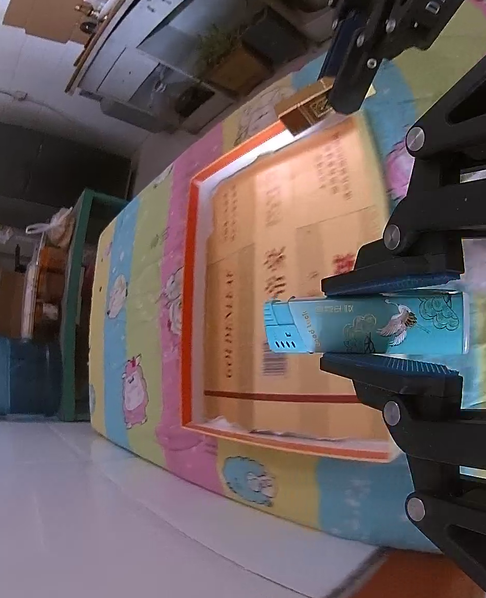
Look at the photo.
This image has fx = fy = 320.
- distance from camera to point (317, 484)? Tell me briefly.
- 8.9 in or so.
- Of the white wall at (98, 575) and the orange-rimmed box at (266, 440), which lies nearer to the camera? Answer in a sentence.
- The white wall is the nearer one.
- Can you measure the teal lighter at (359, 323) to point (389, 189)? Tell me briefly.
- Straight line: 6.4 in.
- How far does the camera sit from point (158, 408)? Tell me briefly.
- Around 16.6 in.
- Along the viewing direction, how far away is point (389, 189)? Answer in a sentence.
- I'd estimate 8.7 in.
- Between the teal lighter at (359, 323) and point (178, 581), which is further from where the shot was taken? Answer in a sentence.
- Point (178, 581) is further away.
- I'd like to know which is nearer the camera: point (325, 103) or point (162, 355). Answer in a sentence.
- That's point (325, 103).
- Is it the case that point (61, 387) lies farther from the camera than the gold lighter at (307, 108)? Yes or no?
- Yes
